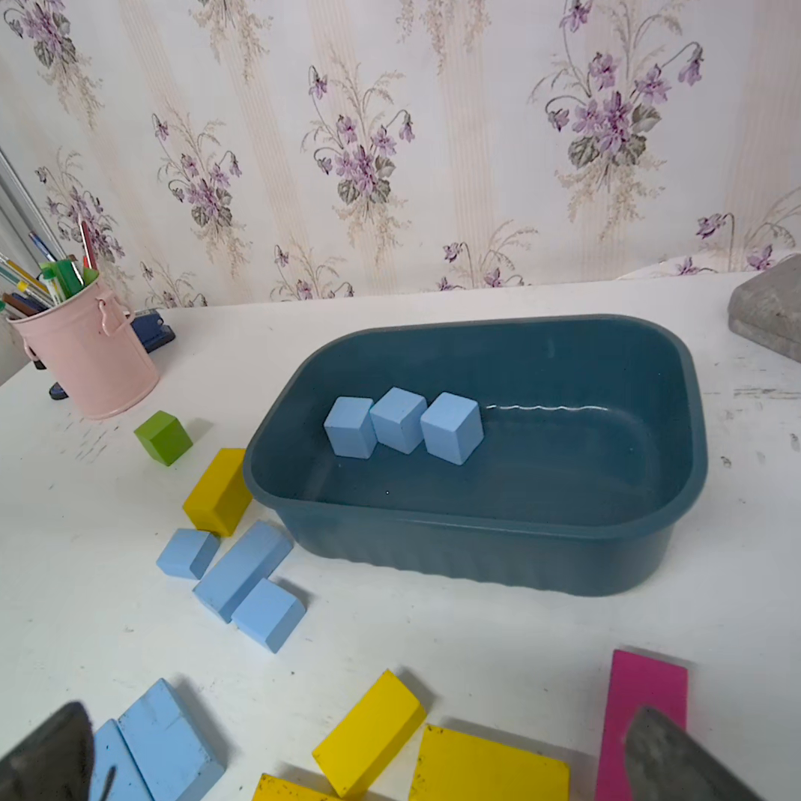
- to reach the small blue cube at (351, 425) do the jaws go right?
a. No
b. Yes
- a
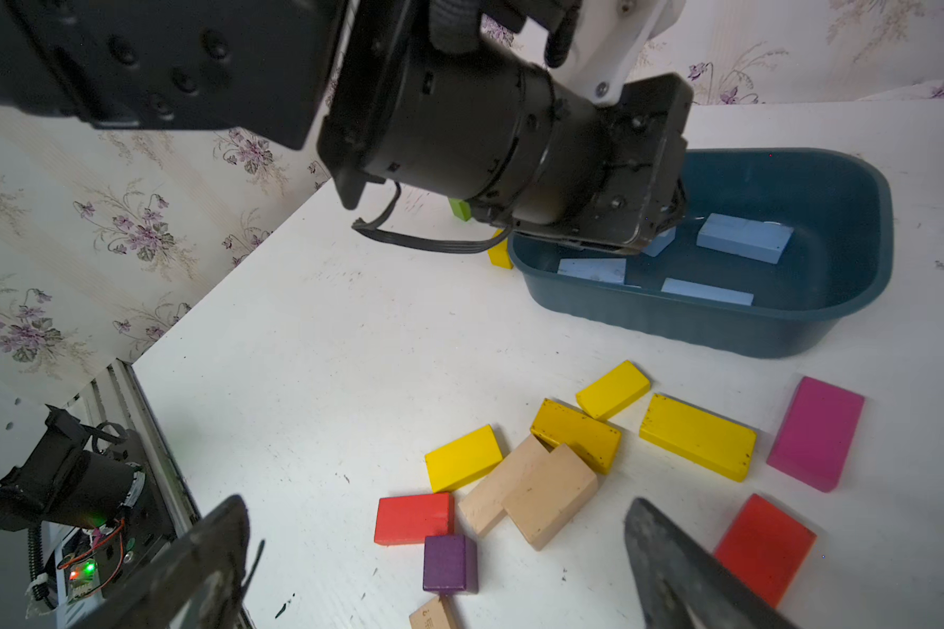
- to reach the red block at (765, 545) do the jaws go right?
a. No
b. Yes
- b
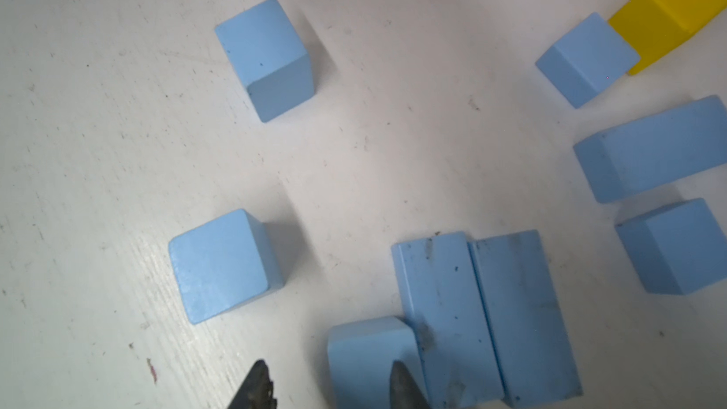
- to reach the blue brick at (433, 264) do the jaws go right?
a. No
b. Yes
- b
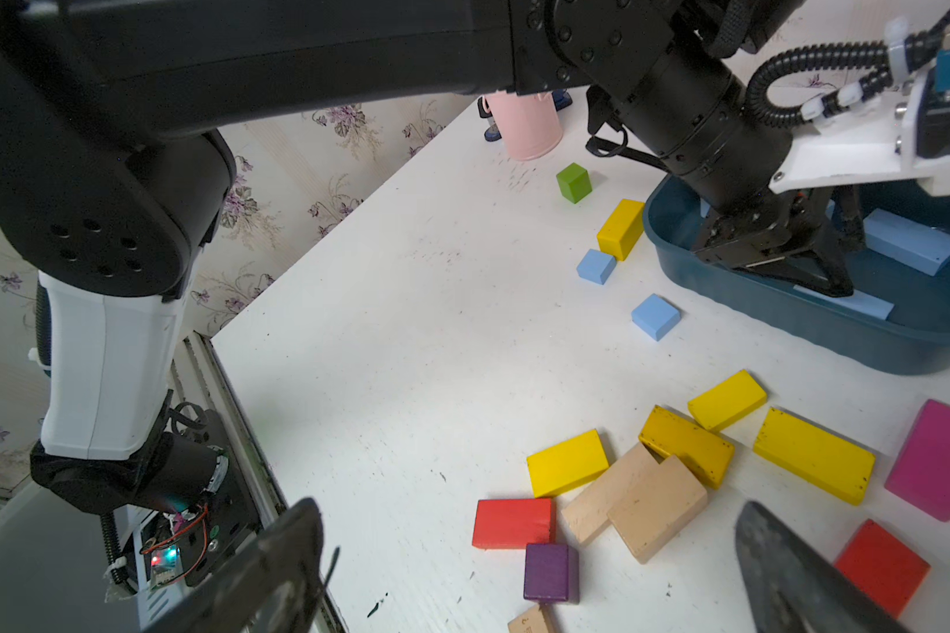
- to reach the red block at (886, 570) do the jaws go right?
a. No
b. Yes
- b
